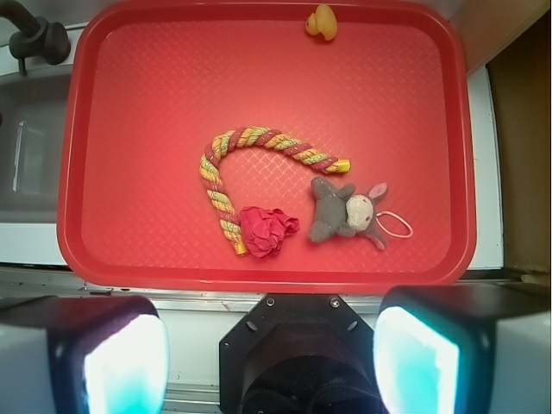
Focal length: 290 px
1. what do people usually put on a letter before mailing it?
a postage stamp
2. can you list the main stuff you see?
rope, plush toy, crumpled paper, yellow duck, tray
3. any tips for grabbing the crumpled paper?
grip it lightly so it doesn't get squashed
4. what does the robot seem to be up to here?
picking small items from a tray
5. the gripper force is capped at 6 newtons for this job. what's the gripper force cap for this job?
the gripper force is capped at 6 newtons.
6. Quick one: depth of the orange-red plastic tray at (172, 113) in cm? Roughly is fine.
29
